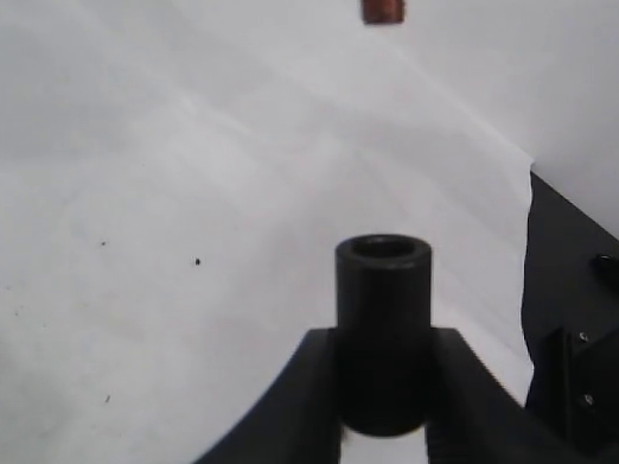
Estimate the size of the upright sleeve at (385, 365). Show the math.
Real span ≈ 3.8 cm
Endpoints: (385, 235), (385, 437)
Apparent span = 437 - 235 = 202 px
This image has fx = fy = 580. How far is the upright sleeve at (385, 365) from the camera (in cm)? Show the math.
Depth = focal length · real span / apparent span = 580 · 3.8 / 202 = 10.9 cm
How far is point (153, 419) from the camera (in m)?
0.252
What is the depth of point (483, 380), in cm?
9.2
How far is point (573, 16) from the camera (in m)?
0.625
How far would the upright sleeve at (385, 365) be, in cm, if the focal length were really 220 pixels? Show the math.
Depth = focal length · real span / apparent span = 220 · 3.8 / 202 = 4.1 cm
